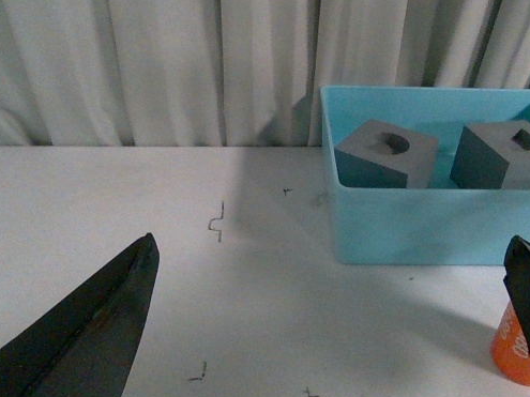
The box @ x=455, y=219: left or right of the hand?
Answer: right
Tell me how far into the scene the square-recess cube @ x=514, y=155 sits, measured from the camera. (Unit: inches)
Answer: 18.3in
whats the distance gripper tips -> the round-recess cube @ x=385, y=155
(Unit: inches)
Answer: 14.6in
How far must the arm move sideways so the gripper is aligned with the square-recess cube @ x=514, y=155 in inches?
Answer: right by 9.6in
